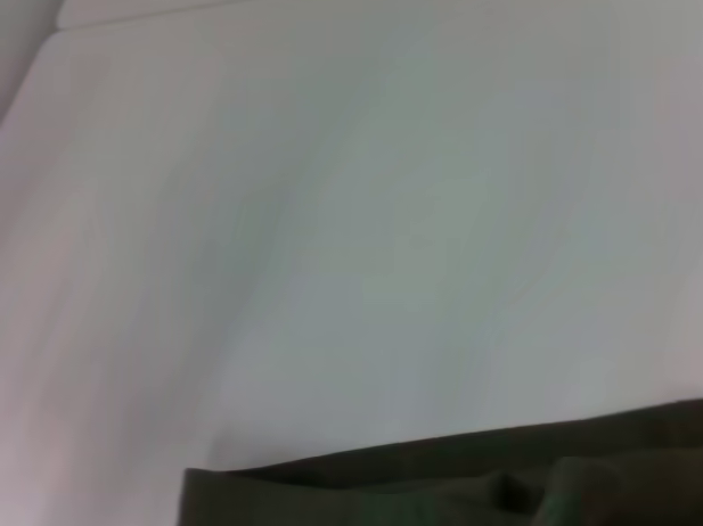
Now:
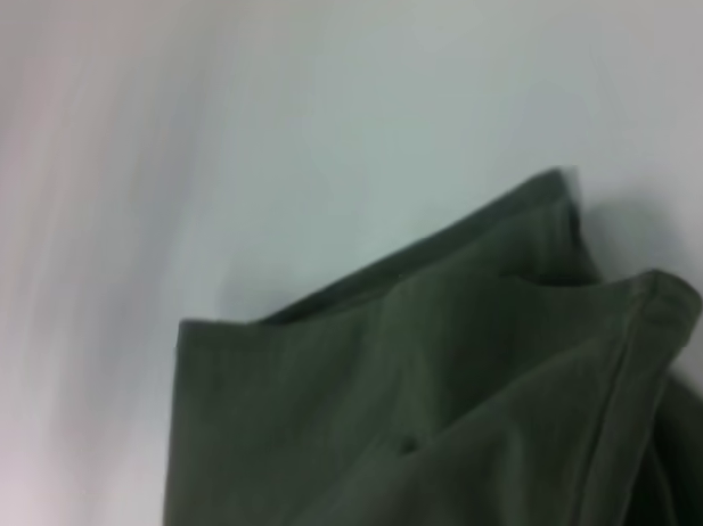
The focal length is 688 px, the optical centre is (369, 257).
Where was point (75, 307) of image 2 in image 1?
[83, 400]
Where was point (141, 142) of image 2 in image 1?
[196, 233]
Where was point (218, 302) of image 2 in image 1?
[258, 436]
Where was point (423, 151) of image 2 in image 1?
[538, 320]
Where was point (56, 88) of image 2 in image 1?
[108, 154]
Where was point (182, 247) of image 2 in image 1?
[225, 361]
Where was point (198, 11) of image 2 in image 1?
[285, 111]
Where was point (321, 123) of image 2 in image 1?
[414, 260]
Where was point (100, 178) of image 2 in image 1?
[141, 261]
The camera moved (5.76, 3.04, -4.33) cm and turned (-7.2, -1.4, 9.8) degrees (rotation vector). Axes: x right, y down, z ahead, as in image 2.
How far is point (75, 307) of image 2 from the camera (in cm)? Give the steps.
In image 1: (83, 400)
Lens distortion: small
Corrected for the turn = (83, 400) rotated by (7.2, 1.4, -9.8) degrees = (129, 355)
Parallax in x = 129 - 75 = 54 px
Pixels from centre = 129 - 369 = -240 px
Depth = (focal length * move right - pixels from centre * move ahead) / parallax = (688 * 5.76 - (-240) * (-4.33)) / 54 = (3962.88 - 1039.2) / 54 = 2923.68 / 54 = 54.1 cm
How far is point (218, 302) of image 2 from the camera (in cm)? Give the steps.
In image 1: (258, 436)
Lens distortion: small
Corrected for the turn = (258, 436) rotated by (7.2, 1.4, -9.8) degrees = (302, 360)
Parallax in x = 302 - 218 = 84 px
Pixels from centre = 302 - 369 = -67 px
Depth = (focal length * move right - pixels from centre * move ahead) / parallax = (688 * 5.76 - (-67) * (-4.33)) / 84 = (3962.88 - 290.11) / 84 = 3672.77 / 84 = 43.7 cm
